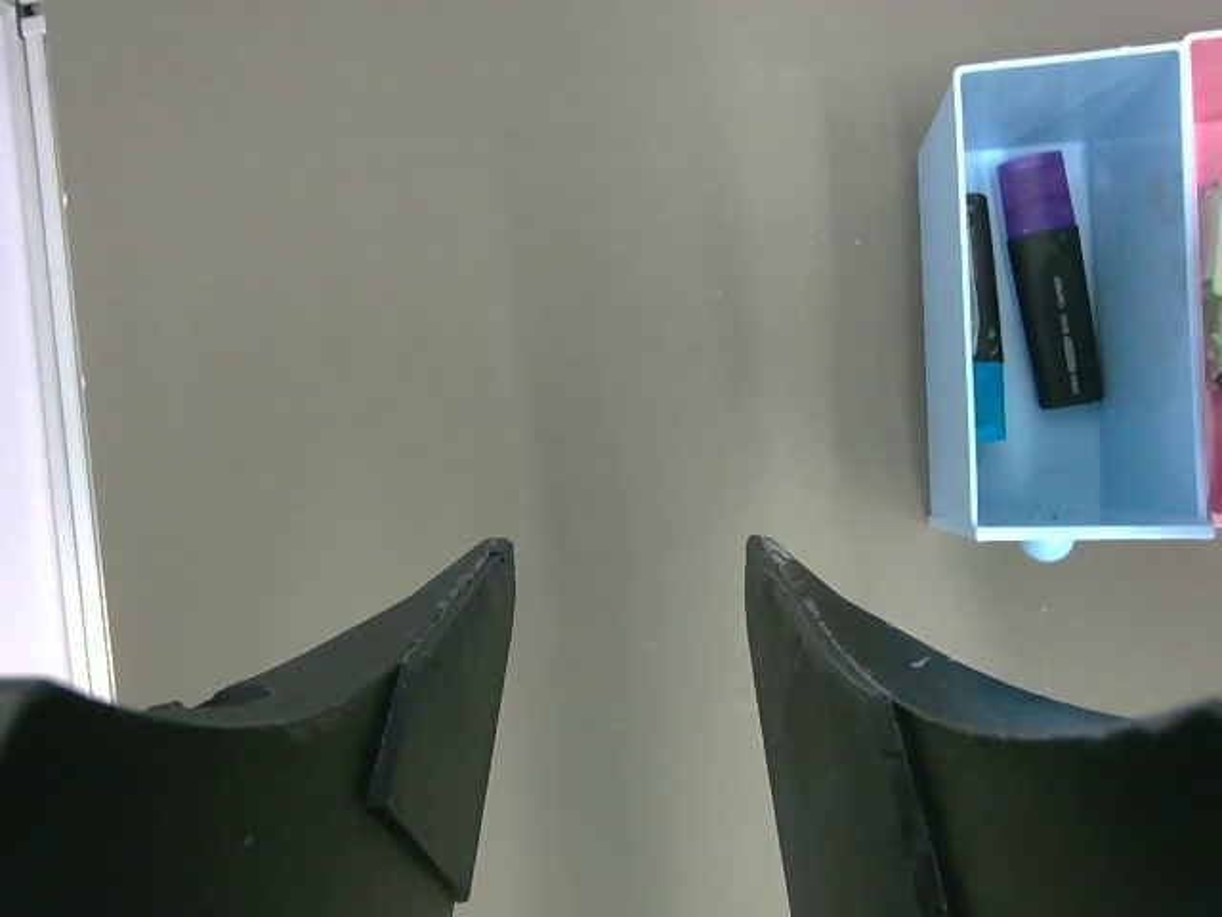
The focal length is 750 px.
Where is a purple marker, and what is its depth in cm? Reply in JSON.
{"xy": [1041, 228], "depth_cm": 30.3}
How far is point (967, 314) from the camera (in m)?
0.26
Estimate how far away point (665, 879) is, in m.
0.34
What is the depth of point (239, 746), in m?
0.05
